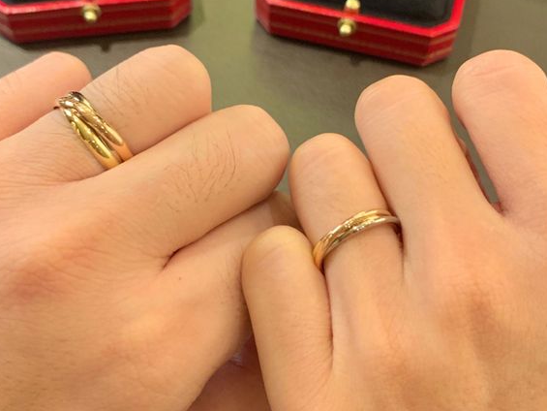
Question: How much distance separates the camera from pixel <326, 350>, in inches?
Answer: 8.1in

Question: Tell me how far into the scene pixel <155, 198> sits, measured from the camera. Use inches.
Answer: 8.4in

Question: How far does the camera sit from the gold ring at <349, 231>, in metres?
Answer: 0.213m

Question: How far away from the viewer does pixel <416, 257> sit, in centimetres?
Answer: 20.8cm

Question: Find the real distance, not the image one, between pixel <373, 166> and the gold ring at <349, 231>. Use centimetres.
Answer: 1.8cm

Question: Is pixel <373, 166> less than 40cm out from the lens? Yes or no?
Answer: yes

